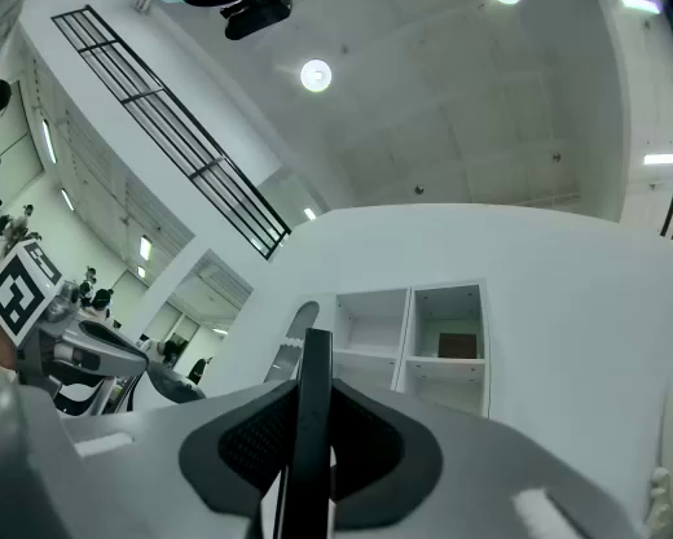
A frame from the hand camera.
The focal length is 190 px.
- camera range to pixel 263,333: 5.4 ft.
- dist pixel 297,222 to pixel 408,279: 12.1 ft.
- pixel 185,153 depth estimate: 7.2 ft.
